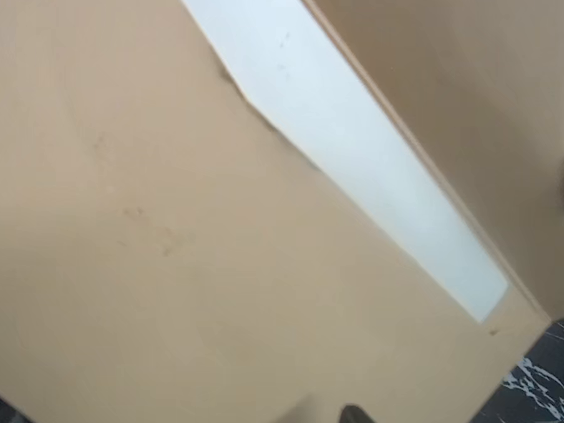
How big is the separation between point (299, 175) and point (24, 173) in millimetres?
61

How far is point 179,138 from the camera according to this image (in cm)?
8.6

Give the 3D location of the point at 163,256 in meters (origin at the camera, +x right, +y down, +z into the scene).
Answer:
(-0.026, 0.009, 0.087)

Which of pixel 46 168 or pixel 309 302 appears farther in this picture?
pixel 309 302

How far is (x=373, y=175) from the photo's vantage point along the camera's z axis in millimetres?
111

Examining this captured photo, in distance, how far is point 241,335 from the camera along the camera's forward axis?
0.323 feet

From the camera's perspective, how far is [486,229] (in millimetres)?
130

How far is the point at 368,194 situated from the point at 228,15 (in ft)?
0.173

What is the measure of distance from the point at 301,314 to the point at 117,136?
5.9 cm

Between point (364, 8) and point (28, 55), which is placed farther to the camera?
point (364, 8)

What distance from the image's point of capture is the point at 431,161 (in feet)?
0.386

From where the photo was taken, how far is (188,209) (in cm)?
8.9

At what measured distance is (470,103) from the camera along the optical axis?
11.0 centimetres

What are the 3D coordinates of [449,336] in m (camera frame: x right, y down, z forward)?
(0.043, 0.031, 0.129)

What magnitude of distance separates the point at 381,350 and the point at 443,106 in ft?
0.193

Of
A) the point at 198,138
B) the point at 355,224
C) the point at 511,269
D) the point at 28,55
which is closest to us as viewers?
the point at 28,55

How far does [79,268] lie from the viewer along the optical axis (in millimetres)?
77

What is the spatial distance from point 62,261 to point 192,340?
33 mm

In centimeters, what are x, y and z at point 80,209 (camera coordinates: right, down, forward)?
(-4.0, 0.0, 7.6)

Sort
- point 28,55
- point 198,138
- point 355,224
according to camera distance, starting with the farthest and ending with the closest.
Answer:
point 355,224, point 198,138, point 28,55

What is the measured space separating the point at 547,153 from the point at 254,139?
0.070 meters

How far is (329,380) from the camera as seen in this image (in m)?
0.111
